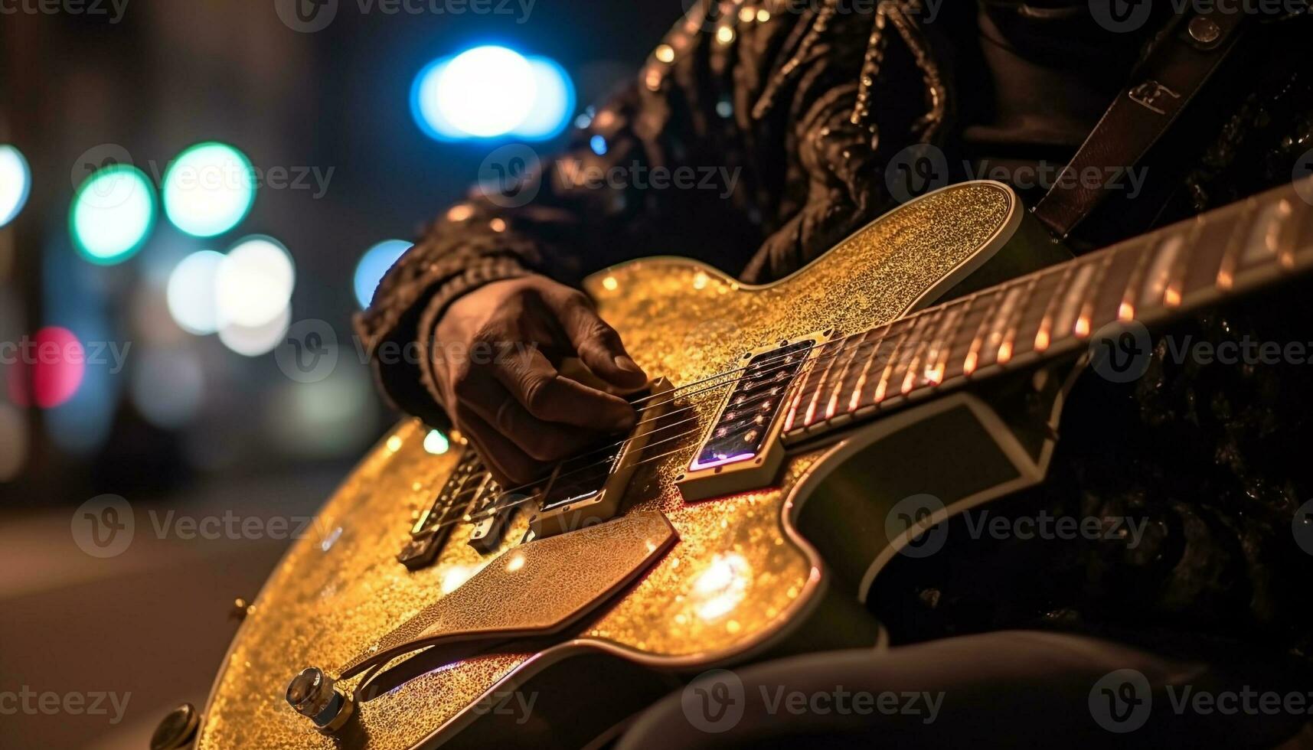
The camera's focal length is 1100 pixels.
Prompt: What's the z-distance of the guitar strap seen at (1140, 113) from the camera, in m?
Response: 0.583 meters

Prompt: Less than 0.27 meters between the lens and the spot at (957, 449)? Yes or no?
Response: no

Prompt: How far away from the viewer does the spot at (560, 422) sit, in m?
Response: 0.648 meters

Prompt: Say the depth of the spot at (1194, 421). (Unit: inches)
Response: 22.2 inches

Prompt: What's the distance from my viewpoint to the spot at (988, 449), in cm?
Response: 48.3 centimeters

